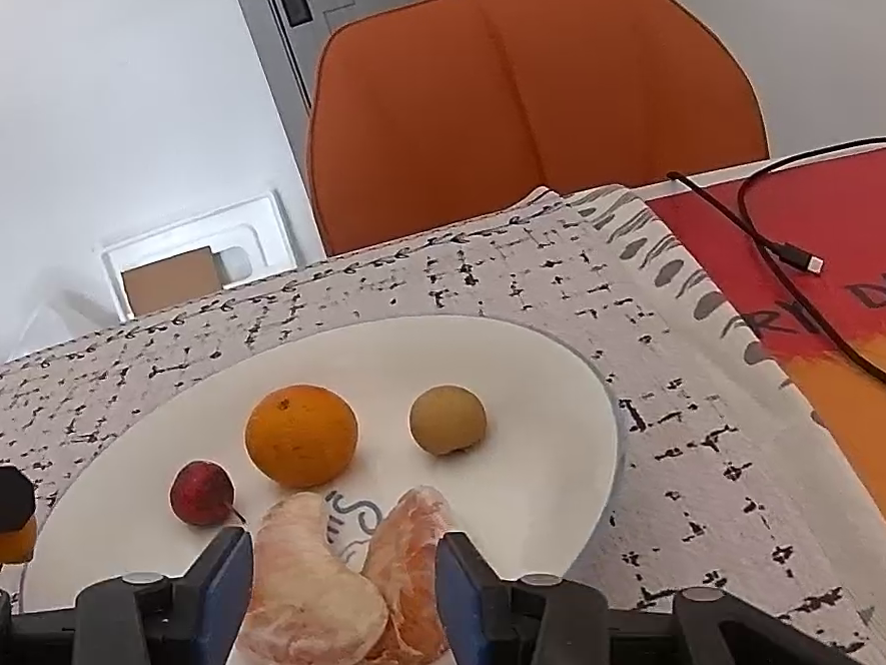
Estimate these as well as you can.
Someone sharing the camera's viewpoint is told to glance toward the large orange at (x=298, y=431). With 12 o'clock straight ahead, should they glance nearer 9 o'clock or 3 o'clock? 9 o'clock
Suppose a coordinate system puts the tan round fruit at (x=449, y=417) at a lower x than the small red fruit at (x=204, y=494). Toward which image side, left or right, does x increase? left
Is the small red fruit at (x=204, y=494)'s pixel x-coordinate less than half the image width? yes
